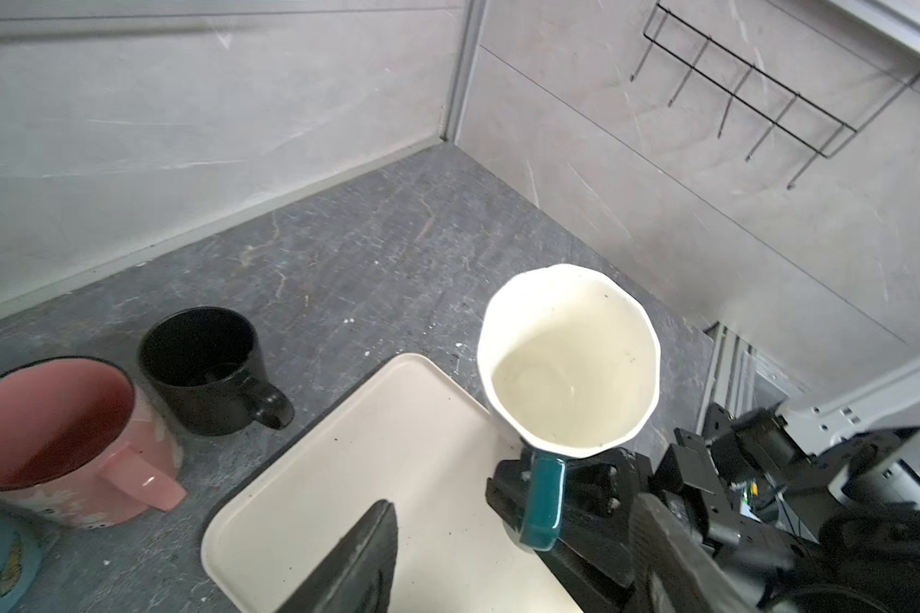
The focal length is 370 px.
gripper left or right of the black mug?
right
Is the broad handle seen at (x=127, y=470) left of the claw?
Yep
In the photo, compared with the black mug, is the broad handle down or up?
down
